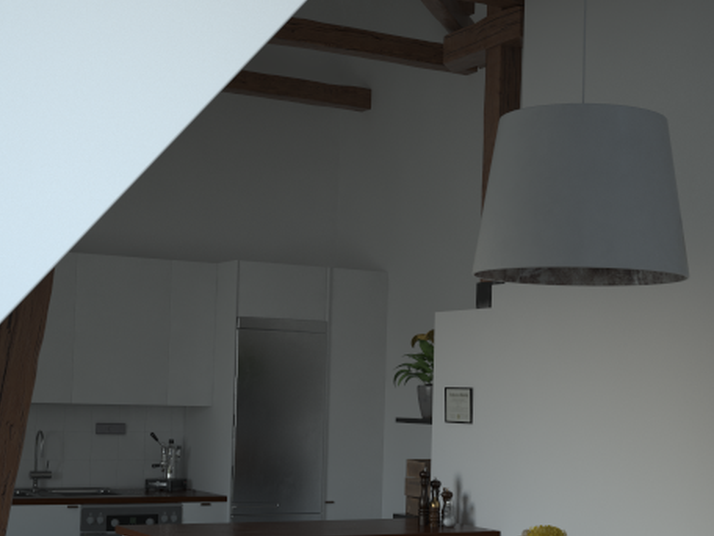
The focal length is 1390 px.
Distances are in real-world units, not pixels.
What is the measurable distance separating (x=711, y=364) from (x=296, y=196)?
15.4ft

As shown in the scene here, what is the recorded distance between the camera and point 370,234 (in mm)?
9364

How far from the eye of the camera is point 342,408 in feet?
29.1

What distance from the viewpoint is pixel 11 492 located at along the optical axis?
1.70 m

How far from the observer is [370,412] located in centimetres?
897

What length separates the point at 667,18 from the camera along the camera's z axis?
5.81 metres

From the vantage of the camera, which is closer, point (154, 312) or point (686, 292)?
point (686, 292)

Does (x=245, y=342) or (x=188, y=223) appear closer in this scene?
(x=245, y=342)

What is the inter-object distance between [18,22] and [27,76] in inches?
1.7

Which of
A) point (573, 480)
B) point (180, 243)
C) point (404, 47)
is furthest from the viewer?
point (180, 243)

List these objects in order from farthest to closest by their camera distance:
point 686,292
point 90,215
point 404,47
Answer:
1. point 404,47
2. point 686,292
3. point 90,215

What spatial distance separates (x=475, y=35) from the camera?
23.5 feet

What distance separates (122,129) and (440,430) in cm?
607

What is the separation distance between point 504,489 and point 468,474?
33 centimetres

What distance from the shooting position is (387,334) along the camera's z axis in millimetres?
9057

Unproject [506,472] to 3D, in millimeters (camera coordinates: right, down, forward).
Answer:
(719, 983, 6616)

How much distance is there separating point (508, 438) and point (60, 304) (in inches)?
122

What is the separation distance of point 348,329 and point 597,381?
3.10 meters

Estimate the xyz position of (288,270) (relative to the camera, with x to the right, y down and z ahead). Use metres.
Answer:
(-0.43, 0.02, 8.76)

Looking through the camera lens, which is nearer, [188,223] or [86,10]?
[86,10]

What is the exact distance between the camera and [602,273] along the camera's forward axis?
4.77m

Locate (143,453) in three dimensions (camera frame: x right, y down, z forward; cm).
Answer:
(-138, 121, 902)

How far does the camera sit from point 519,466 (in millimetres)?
6529
